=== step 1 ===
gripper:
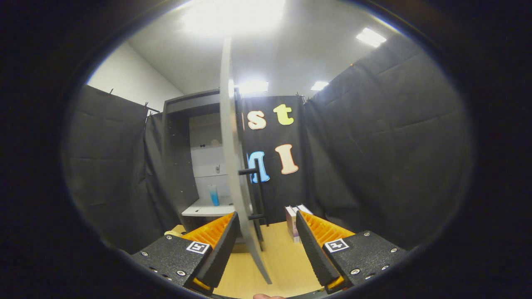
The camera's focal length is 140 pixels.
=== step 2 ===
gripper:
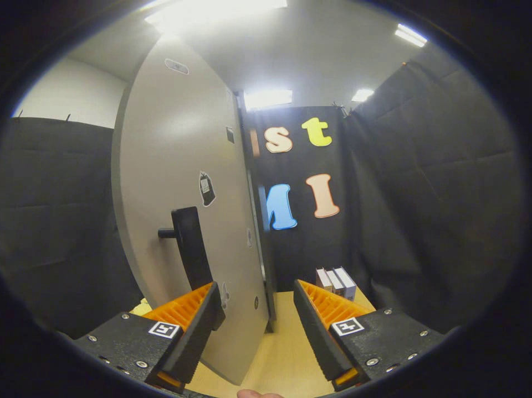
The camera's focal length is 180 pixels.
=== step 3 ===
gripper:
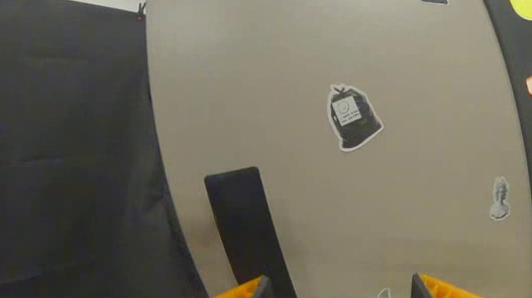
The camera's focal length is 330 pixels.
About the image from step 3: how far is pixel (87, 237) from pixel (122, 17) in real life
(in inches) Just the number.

38.5

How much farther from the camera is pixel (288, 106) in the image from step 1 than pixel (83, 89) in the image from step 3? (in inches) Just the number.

14.9

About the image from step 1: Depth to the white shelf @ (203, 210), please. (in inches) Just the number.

21.2

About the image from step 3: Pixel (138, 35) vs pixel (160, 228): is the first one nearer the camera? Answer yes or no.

no

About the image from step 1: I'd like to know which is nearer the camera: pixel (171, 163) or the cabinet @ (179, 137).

pixel (171, 163)

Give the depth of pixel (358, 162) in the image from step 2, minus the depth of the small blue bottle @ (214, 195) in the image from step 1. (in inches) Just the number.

20.3

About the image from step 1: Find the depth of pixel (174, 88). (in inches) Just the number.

74.2

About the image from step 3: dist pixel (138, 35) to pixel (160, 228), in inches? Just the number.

34.8

